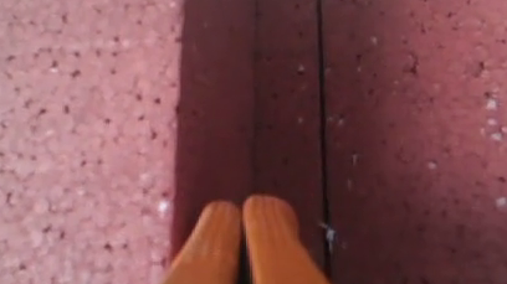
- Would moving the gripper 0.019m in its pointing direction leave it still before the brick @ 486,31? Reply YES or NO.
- YES
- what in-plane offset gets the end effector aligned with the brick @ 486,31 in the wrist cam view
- right by 0.060m and up by 0.030m
